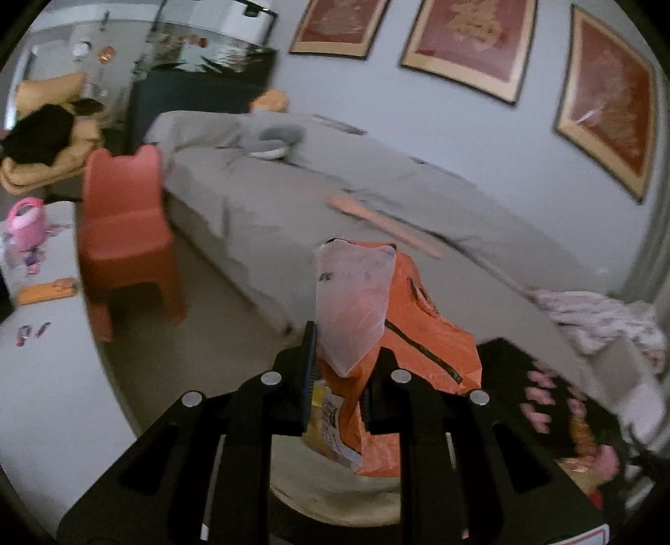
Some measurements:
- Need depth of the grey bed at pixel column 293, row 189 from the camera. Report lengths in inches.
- Looking through the camera, the grey bed at pixel column 293, row 189 is about 38.1 in away.
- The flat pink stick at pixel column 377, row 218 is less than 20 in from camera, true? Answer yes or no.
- no
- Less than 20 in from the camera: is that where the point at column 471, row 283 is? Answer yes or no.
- no
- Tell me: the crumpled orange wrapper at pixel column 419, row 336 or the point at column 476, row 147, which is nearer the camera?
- Looking at the crumpled orange wrapper at pixel column 419, row 336 and the point at column 476, row 147, what sits nearer the lens is the crumpled orange wrapper at pixel column 419, row 336.
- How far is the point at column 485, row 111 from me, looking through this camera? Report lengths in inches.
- The point at column 485, row 111 sits 38.0 in from the camera.
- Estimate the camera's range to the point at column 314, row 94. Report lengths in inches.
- The point at column 314, row 94 sits 57.8 in from the camera.
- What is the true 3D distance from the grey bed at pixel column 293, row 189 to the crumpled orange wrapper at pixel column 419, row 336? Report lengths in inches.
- A straight line from the grey bed at pixel column 293, row 189 to the crumpled orange wrapper at pixel column 419, row 336 would be 36.3 in long.
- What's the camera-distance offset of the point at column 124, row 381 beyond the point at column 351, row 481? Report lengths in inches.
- Seen from the camera, the point at column 124, row 381 lies further off than the point at column 351, row 481 by about 14.0 in.
